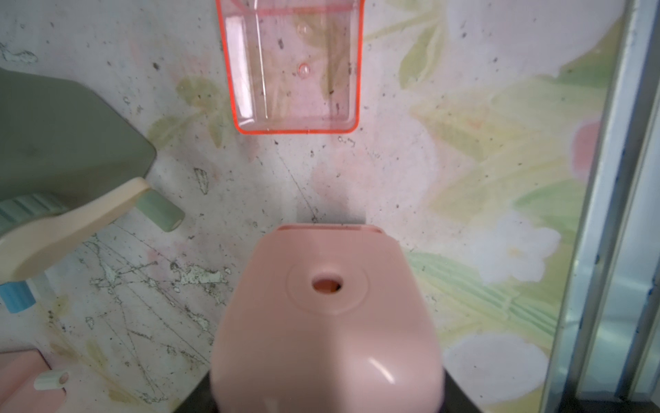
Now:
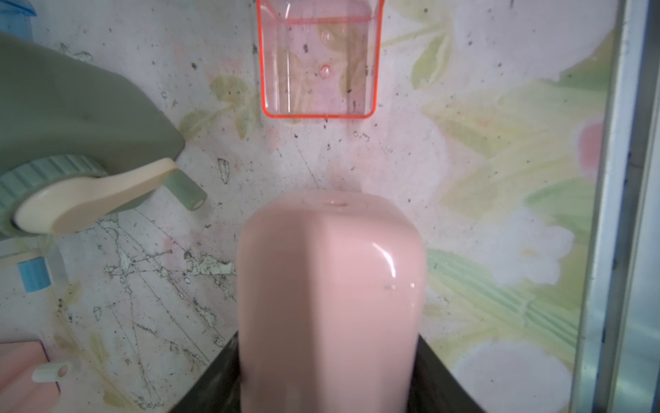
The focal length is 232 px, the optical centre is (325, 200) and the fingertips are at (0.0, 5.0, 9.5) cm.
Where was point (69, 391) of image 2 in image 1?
[75, 392]
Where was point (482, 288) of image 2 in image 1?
[468, 287]
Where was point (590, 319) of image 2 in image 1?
[569, 311]
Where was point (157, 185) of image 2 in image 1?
[129, 208]
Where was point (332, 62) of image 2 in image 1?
[311, 60]
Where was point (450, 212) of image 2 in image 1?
[439, 216]
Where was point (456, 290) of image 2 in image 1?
[443, 290]
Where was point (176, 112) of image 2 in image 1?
[142, 119]
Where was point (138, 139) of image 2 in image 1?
[99, 163]
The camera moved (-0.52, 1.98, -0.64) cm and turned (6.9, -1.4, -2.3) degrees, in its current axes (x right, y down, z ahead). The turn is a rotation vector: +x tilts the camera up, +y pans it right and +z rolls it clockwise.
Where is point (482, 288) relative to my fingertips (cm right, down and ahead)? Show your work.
Match in image 1: (468, 287)
Lens distortion: small
Without the rotation = (468, 287) rotated by (-6.9, 1.4, 2.3) degrees = (480, 329)
Disparity in y = 329 - 288 = 41 px
Pixels from centre = 329 - 200 = 129 px
Depth = (focal length * move down - pixels from centre * move ahead) / disparity = (232 * 1.98 - 129 * (-0.64)) / 41 = (459.36 - (-82.56)) / 41 = 541.92 / 41 = 13.2 cm
Right of the camera ≈ 8.9 cm
Down from the camera ≈ 4.7 cm
Offset = (right, down, depth) - fingertips = (8.9, 4.7, 13.2) - (0.0, 5.0, 9.5) = (8.9, -0.3, 3.7) cm
If I closed now, would that point be between the fingertips? no
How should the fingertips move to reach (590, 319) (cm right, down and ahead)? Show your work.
Match in image 1: (569, 311)
Lens distortion: small
Without the rotation = (569, 311) rotated by (-6.9, 1.4, 2.3) degrees = (594, 363)
Disparity in y = 363 - 319 = 44 px
Pixels from centre = 363 - 200 = 163 px
Depth = (focal length * move down - pixels from centre * move ahead) / disparity = (232 * 1.98 - 163 * (-0.64)) / 44 = (459.36 - (-104.32)) / 44 = 563.68 / 44 = 12.8 cm
Right of the camera ≈ 14.7 cm
Down from the camera ≈ 6.2 cm
Offset = (right, down, depth) - fingertips = (14.7, 6.2, 12.8) - (0.0, 5.0, 9.5) = (14.7, 1.2, 3.3) cm
If I closed now, would that point be between the fingertips? no
